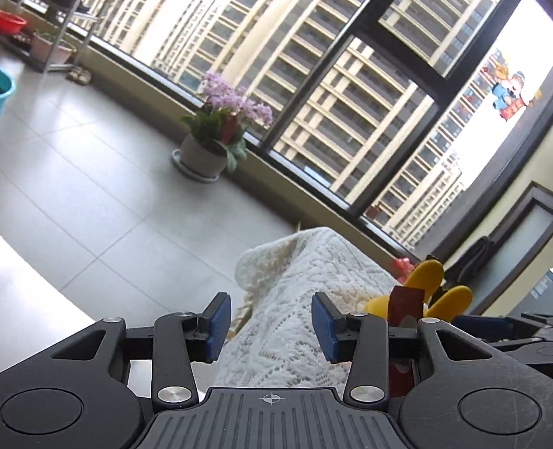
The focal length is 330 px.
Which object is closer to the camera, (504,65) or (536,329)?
(536,329)

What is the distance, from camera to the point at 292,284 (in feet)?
1.054

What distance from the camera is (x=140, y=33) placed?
1.727m

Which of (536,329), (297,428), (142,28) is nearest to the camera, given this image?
(297,428)

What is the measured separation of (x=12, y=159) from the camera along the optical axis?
2.753 feet

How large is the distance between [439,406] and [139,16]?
232.6 cm

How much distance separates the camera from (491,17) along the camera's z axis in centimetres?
136.6

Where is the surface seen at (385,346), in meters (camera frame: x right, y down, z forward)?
(0.030, 0.033, 0.081)

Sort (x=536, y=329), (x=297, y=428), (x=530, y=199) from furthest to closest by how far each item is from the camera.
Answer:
(x=530, y=199), (x=536, y=329), (x=297, y=428)

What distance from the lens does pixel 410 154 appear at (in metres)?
1.780

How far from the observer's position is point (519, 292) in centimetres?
124.0

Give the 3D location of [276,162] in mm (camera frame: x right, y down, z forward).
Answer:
(-2, -362, 1896)

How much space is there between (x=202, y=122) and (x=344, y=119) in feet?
2.679

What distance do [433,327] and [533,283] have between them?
63.79 inches

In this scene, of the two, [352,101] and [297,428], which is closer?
[297,428]

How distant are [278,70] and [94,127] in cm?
106.5

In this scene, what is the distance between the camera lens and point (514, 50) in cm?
145.7

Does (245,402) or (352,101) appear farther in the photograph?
(352,101)

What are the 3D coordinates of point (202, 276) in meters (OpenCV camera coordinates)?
(-0.248, 0.176, 1.070)

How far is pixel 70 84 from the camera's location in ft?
5.054

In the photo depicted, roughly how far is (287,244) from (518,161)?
2.009 meters

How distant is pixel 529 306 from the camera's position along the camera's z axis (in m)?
1.085

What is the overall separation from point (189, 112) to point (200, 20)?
61.2 cm
